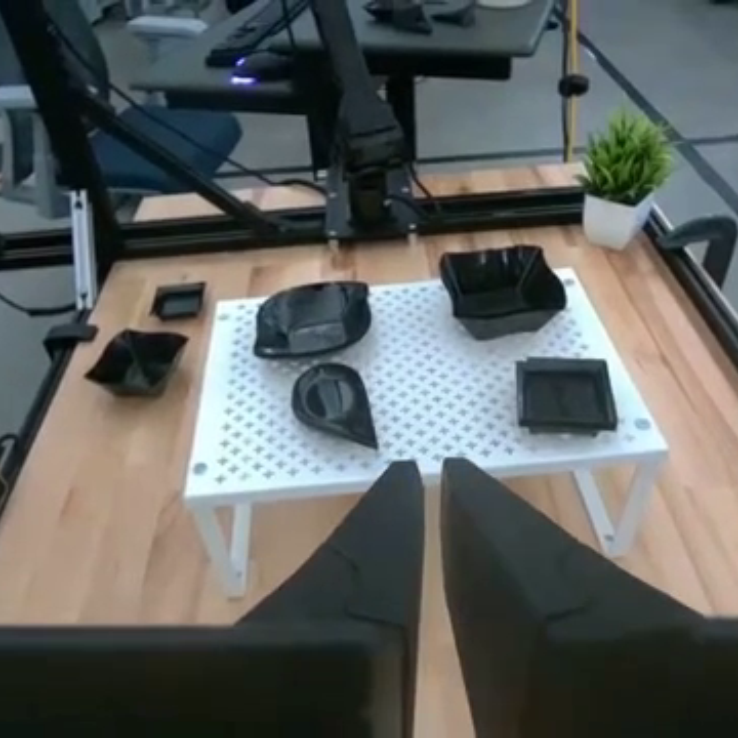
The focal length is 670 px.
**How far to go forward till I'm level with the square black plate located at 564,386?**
Approximately 33.1 cm

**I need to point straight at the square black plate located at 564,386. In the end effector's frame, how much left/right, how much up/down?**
12.1 cm right and 11.4 cm down

